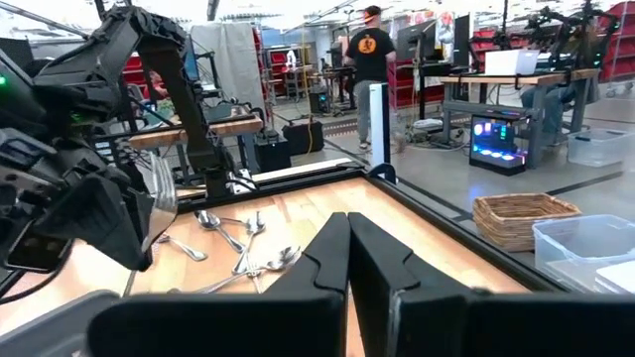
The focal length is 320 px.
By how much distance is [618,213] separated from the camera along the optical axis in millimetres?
2192

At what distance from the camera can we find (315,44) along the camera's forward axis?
541.6cm

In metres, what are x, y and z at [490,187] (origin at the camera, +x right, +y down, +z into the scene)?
(1.523, 0.099, 2.803)

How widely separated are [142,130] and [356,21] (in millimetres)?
4519

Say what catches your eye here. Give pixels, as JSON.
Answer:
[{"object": "person", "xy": [372, 50]}]

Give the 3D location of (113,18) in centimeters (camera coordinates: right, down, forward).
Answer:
(-28.0, -21.9, 44.3)

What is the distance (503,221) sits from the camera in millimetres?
1798

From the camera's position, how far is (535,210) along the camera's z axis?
80.34 inches

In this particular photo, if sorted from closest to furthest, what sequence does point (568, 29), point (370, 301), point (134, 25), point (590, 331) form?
point (590, 331), point (370, 301), point (134, 25), point (568, 29)

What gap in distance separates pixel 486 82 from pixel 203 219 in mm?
3439

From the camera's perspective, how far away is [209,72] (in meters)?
3.871

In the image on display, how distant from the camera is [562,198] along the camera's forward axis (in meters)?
2.478

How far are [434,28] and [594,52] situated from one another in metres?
1.841

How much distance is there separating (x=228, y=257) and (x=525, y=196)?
216.1 centimetres

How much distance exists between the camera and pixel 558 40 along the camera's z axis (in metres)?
3.082

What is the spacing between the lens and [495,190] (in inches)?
107.33

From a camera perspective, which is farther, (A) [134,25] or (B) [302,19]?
(B) [302,19]

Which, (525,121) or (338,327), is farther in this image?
(525,121)
